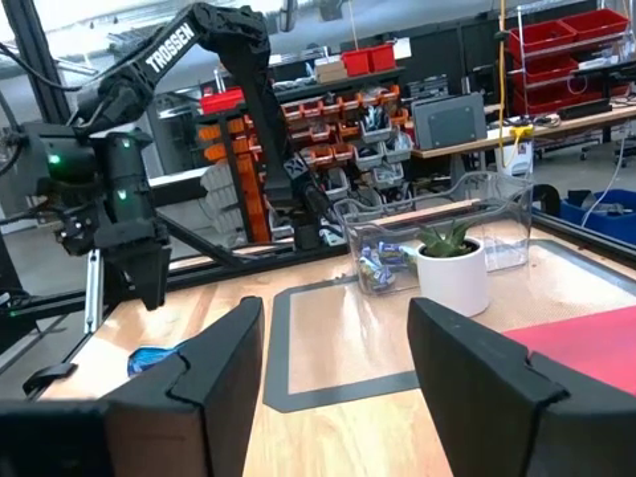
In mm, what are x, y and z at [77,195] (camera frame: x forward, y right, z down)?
(464, -269, -48)

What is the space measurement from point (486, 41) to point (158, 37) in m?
4.93

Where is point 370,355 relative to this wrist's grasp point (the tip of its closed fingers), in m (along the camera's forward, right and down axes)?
(0.341, 0.049, 0.103)

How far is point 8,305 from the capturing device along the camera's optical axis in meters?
0.78

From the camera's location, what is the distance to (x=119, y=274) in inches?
29.67

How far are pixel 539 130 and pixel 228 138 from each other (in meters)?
1.75

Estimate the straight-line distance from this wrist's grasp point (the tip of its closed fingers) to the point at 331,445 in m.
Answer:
0.27

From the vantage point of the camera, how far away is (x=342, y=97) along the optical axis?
226.4 centimetres

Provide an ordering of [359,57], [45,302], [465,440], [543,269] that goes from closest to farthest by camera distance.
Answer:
[465,440], [543,269], [45,302], [359,57]

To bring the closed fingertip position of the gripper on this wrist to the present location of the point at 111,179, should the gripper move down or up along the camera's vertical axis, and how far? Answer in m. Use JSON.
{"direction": "up", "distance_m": 0.087}

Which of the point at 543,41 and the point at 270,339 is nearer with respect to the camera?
the point at 270,339

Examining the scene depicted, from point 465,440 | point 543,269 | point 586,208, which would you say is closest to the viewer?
point 465,440

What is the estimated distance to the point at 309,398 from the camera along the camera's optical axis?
1.316 feet

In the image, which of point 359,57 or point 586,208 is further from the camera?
point 586,208

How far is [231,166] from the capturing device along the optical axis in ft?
8.86

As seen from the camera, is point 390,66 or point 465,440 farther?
point 390,66

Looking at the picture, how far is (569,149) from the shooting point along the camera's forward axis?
4314mm

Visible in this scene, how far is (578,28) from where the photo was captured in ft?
13.93

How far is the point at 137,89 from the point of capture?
0.50 meters

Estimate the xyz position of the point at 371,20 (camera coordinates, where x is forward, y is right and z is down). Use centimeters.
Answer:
(478.9, 58.8, -241.7)

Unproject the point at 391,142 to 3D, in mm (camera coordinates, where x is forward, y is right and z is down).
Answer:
(2292, 384, -507)

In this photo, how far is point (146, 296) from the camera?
0.47 m

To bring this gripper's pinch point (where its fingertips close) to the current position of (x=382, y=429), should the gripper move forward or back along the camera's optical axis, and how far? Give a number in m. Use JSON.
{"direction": "forward", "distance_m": 0.236}

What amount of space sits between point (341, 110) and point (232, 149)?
77.2 cm

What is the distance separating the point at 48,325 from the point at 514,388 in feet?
12.54

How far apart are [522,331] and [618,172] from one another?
12.955ft

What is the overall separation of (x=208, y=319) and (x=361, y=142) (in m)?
1.85
